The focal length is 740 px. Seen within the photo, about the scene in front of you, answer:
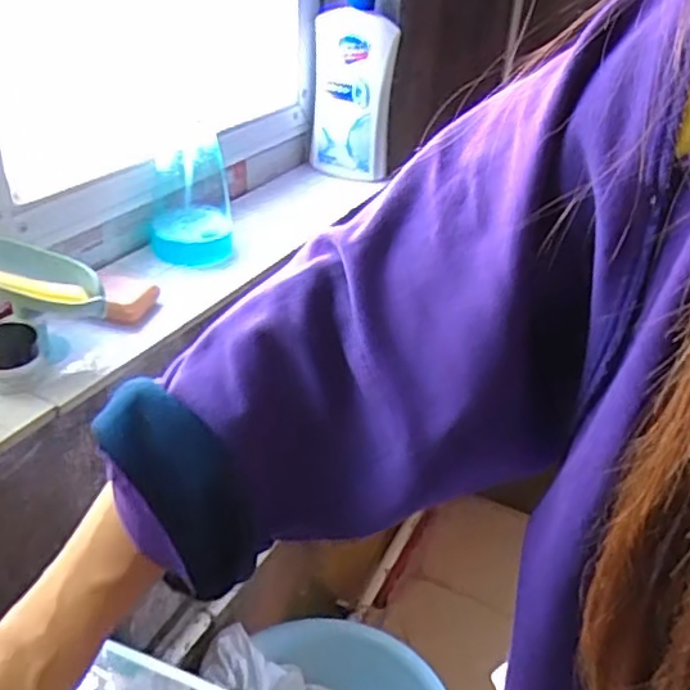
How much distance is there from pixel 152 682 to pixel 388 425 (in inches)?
9.49

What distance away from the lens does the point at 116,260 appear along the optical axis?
0.726 metres

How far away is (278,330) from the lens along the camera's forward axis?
331 mm

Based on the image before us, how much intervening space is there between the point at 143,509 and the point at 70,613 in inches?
2.43

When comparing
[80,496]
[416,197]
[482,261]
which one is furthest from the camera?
[80,496]

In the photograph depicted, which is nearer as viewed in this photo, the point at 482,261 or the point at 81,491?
the point at 482,261

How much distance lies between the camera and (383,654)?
35.96 inches

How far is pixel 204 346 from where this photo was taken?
36.1 centimetres

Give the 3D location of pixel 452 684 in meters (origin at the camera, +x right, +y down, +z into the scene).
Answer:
(0.211, 0.661, 1.458)

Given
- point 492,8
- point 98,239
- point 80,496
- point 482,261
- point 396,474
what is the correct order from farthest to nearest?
point 492,8 > point 98,239 > point 80,496 > point 396,474 > point 482,261

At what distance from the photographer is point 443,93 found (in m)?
1.115

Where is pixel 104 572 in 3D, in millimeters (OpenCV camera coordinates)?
(-111, 105, 352)

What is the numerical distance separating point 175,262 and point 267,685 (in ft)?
1.617

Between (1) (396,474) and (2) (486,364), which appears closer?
(2) (486,364)

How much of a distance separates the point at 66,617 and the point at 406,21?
798 millimetres

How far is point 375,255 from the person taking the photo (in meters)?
0.302

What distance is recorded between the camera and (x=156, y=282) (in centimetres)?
71.8

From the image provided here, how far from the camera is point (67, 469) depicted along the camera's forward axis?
591 millimetres

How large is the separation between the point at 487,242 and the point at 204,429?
16.2 centimetres

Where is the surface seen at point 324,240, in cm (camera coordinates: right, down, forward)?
(-0.9, -4.7, 33.1)

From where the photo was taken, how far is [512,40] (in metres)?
1.253

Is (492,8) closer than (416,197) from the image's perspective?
No

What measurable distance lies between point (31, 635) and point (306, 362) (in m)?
0.178
